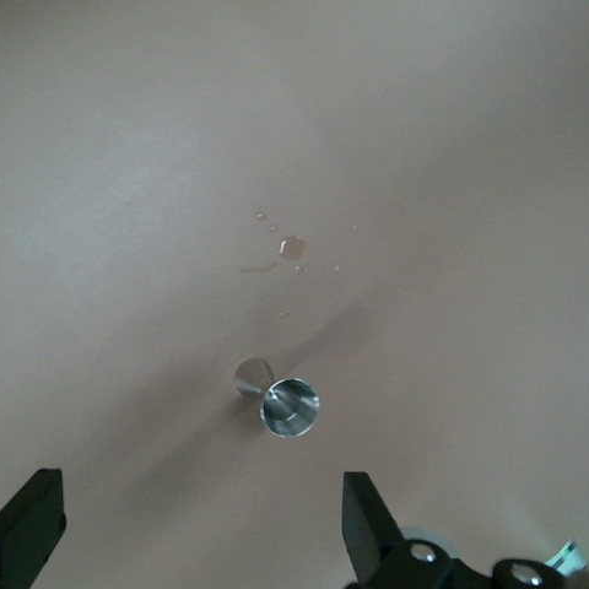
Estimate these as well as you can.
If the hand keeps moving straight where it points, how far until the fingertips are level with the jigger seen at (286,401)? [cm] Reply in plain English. Projected onto the approach axis, the distance from the fingertips to the jigger seen at (286,401) comes to 23.5 centimetres.
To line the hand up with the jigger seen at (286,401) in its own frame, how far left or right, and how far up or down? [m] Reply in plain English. The in-plane displacement from the gripper axis to the jigger seen at (286,401) amounts to 0.054 metres to the right and 0.045 metres down.
